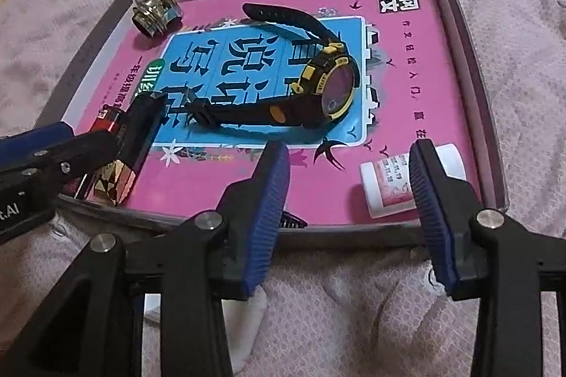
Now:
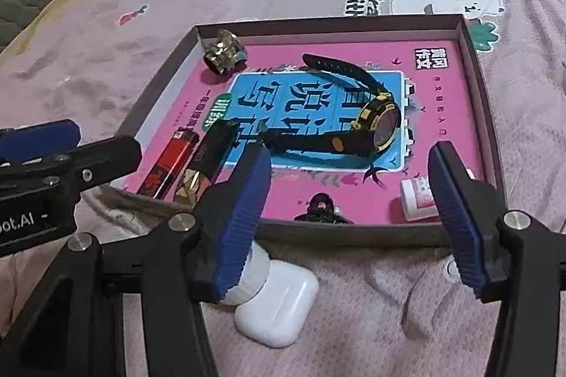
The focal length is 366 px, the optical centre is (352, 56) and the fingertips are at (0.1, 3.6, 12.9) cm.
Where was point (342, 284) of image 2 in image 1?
[295, 297]
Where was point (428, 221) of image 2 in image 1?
[400, 218]
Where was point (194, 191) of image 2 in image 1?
[114, 184]
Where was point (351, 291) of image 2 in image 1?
[308, 305]
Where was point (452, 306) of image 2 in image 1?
[438, 324]
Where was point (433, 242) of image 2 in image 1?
[408, 242]
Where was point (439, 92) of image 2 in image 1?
[409, 40]
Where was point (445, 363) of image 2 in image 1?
out of view
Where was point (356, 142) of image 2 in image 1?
[300, 109]
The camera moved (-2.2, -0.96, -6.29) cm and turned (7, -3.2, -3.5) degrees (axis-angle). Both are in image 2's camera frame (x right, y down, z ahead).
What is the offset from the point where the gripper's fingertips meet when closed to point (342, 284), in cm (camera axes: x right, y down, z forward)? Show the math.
In image 1: (295, 297)
Lens distortion: large, but it mostly cancels out here
Without the rotation = (295, 297) rotated by (-7, 3.2, 3.5) degrees = (294, 361)
Shift in y = 361 − 284 = 77 px
Pixels from centre = 361 − 56 = 305 px
Depth = (focal length × move down − pixels from centre × move ahead) ÷ shift = (366 × (-0.96) − 305 × (-6.29)) ÷ 77 = (-351.36 − (-1918.45)) ÷ 77 = 1567.09 ÷ 77 = 20.4 cm
Right of the camera ≈ -0.7 cm
Down from the camera ≈ 14.9 cm
From the fingertips = (right, down, depth) − fingertips = (-0.7, 14.9, 20.4) − (0.1, 3.6, 12.9) = (-0.8, 11.3, 7.5) cm
Between the fingers? no
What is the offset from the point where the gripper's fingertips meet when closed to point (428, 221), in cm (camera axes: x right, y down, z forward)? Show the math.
In image 1: (400, 218)
Lens distortion: too large to triangulate
Depth by eye ≈ 21.1 cm
Right of the camera ≈ 4.8 cm
Down from the camera ≈ 10.4 cm
From the fingertips = (right, down, depth) − fingertips = (4.8, 10.4, 21.1) − (0.1, 3.6, 12.9) = (4.7, 6.8, 8.2) cm
Between the fingers? no
